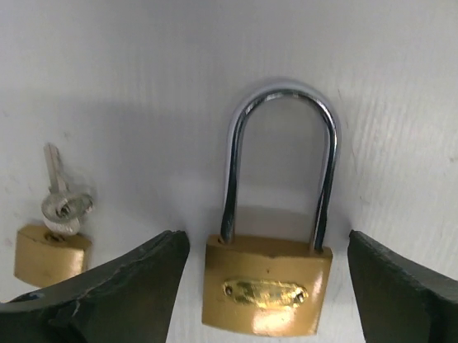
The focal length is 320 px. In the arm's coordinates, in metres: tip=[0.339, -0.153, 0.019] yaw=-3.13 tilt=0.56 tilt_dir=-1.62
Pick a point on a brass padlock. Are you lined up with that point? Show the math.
Brass padlock: pixel (265, 283)
Where the gripper would land: (264, 236)
Gap right in the picture ≈ 0.000 m
Gap up in the picture ≈ -0.017 m
Picture right, in the arm's axes = (cos(yaw), sin(yaw)) = (cos(-3.13), sin(-3.13)) = (-1.000, -0.012)
Picture up, in the arm's axes = (-sin(yaw), cos(yaw)) = (0.012, -1.000)
Move = gap right · picture right + gap up · picture up = 0.000 · (-1.000, -0.012) + (-0.017) · (0.012, -1.000) = (0.000, 0.017) m
Goal = tip + move = (0.339, -0.153) + (0.000, 0.017) = (0.339, -0.136) m
Distance to move = √(0.000² + 0.017²) = 0.017 m
Lined up (within 0.02 m)? 0.017 < 0.02, so yes
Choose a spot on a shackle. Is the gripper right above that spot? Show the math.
Shackle: pixel (294, 89)
Where the gripper would land: (264, 236)
Gap right in the picture ≈ 0.012 m
Gap up in the picture ≈ 0.065 m
Picture right, in the arm's axes = (cos(yaw), sin(yaw)) = (cos(-3.13), sin(-3.13)) = (-1.000, -0.012)
Picture up, in the arm's axes = (-sin(yaw), cos(yaw)) = (0.012, -1.000)
Move = gap right · picture right + gap up · picture up = 0.012 · (-1.000, -0.012) + 0.065 · (0.012, -1.000) = (-0.011, -0.065) m
Goal = tip + move = (0.339, -0.153) + (-0.011, -0.065) = (0.328, -0.218) m
Distance to move = √((-0.011)² + (-0.065)²) = 0.066 m
Lined up (within 0.02 m)? 0.066 ≥ 0.02, so no
